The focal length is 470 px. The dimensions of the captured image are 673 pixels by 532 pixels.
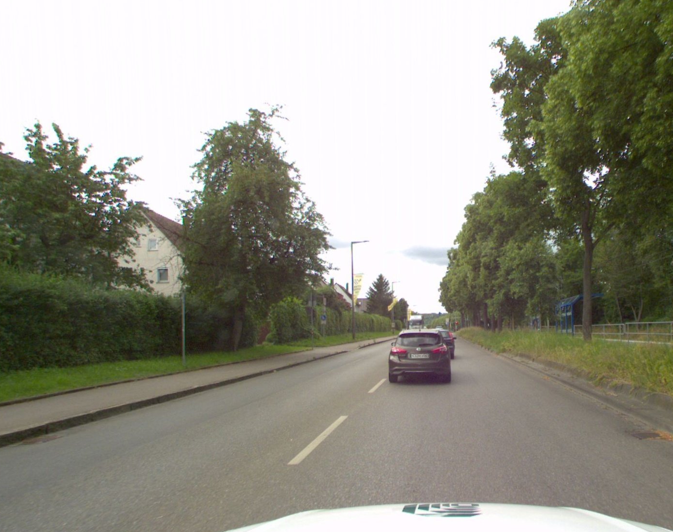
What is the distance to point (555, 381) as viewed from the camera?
39.5ft

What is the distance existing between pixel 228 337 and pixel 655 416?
2564cm

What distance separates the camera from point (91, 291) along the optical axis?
1927cm

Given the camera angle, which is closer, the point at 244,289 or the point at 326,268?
the point at 244,289

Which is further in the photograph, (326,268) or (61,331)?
(326,268)

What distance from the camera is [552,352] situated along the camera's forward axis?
48.4 ft

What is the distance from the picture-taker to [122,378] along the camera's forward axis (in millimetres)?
15070

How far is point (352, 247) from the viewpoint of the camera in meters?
53.8

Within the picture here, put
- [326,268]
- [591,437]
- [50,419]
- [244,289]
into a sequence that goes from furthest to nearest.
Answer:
[326,268]
[244,289]
[50,419]
[591,437]

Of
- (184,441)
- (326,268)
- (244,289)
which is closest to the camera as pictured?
(184,441)

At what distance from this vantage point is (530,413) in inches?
298

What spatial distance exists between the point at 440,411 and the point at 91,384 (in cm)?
981

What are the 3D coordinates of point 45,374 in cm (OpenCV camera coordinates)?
(-812, 319, 1530)

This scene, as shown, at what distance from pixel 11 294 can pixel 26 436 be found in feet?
29.6

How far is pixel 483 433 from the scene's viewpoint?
6279 mm

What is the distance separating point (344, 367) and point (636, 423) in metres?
13.7

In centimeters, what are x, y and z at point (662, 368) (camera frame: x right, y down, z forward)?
(549, 166, 684)

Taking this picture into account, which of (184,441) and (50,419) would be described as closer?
(184,441)

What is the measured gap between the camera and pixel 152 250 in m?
46.5

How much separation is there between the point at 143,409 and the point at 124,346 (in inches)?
418

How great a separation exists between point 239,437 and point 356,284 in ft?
150

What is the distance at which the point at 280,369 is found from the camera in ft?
65.2

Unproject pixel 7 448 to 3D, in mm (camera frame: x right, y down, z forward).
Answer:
(-4790, 2756, 7939)
